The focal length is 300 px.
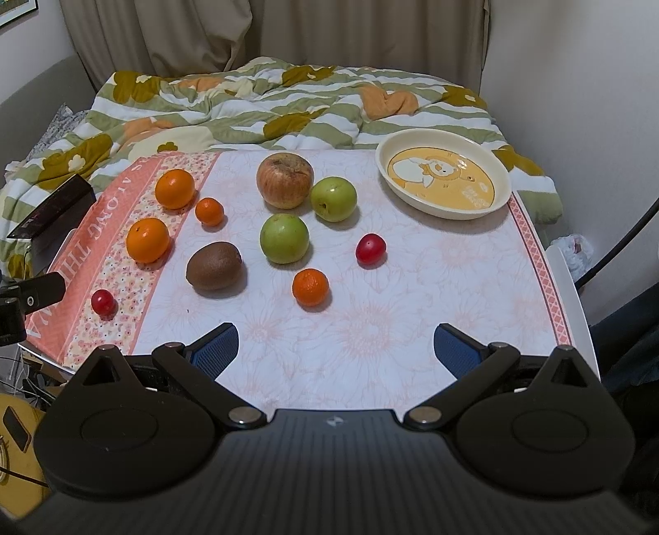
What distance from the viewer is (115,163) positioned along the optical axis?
2.533ft

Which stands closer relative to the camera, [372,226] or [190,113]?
[372,226]

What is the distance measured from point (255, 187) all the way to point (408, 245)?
223 mm

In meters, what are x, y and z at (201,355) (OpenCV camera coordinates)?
(-0.047, 0.037, 0.098)

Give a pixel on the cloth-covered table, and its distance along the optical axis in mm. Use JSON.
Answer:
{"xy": [412, 329], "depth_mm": 283}

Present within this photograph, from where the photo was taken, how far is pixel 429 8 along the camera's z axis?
1060mm

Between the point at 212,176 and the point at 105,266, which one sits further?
the point at 212,176

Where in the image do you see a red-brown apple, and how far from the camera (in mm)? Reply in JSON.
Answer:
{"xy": [284, 186], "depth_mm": 344}

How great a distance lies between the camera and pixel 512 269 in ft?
1.06

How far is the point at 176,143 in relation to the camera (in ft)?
2.60

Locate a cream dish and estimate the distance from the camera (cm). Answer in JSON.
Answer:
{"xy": [445, 177], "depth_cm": 42.1}

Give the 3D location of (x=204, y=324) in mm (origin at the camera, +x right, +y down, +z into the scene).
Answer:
(-130, 72, 286)

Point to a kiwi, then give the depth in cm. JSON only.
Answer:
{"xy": [213, 265], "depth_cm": 29.0}

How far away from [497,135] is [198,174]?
2.861ft

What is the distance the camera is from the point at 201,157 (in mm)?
473

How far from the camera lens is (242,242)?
35.5 cm

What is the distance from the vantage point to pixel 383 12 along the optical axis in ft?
3.57

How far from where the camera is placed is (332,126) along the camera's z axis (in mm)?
787

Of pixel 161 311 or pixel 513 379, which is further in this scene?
pixel 161 311

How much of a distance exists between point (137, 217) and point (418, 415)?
458mm

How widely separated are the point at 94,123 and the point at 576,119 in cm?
168.9
